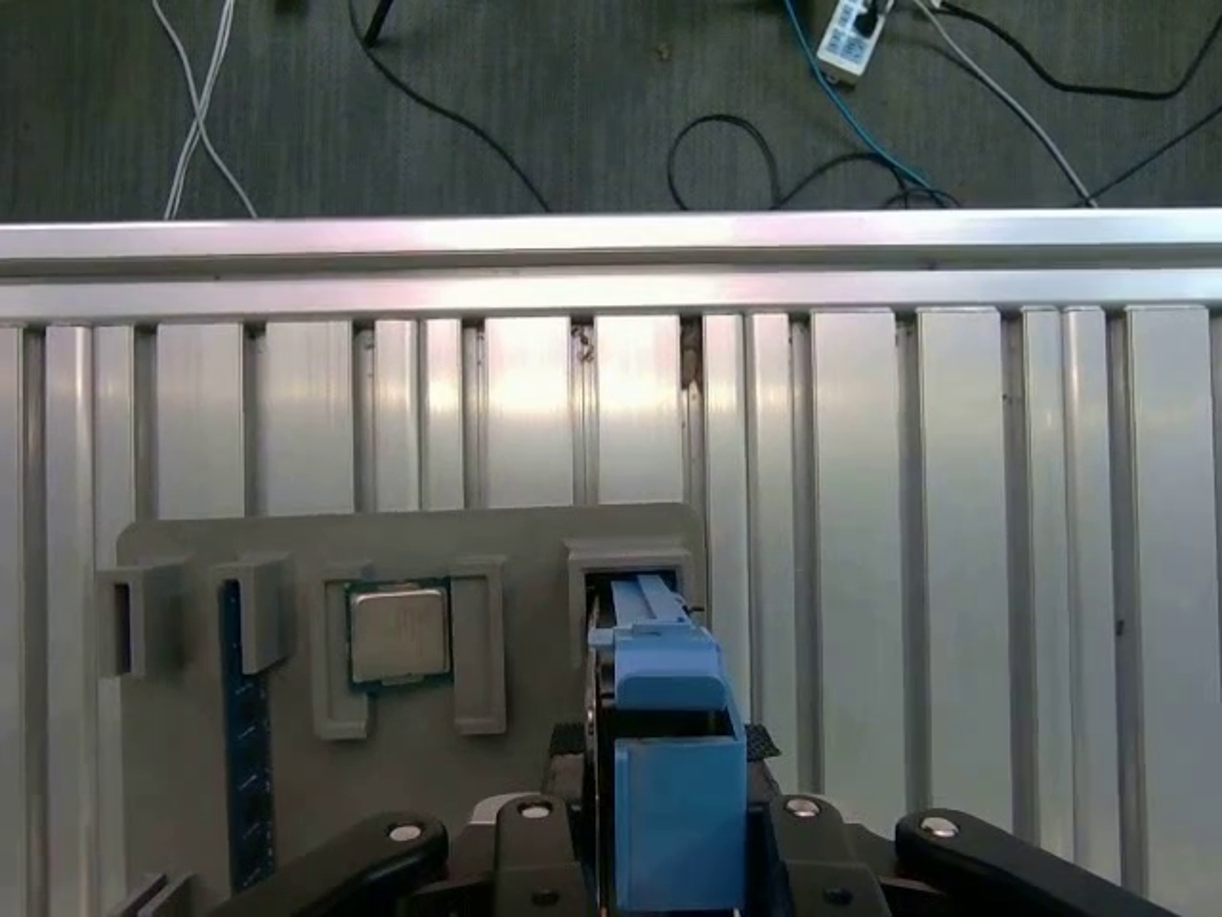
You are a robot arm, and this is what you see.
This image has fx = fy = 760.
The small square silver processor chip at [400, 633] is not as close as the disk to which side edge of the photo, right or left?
Right.
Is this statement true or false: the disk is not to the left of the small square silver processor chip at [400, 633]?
True.
